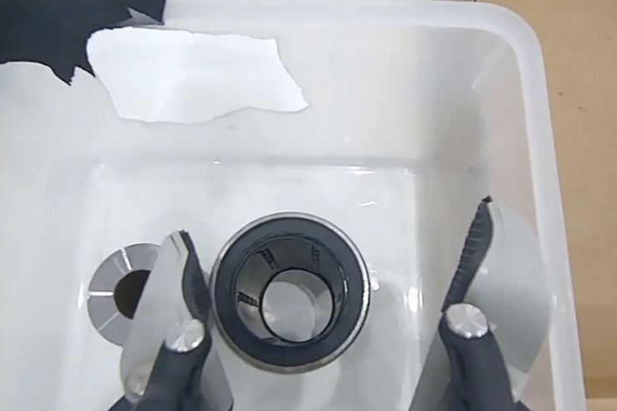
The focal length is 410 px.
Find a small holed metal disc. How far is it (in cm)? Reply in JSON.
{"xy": [117, 284], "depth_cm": 14.6}
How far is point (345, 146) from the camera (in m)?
0.201
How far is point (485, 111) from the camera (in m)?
0.140
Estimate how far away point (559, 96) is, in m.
0.229
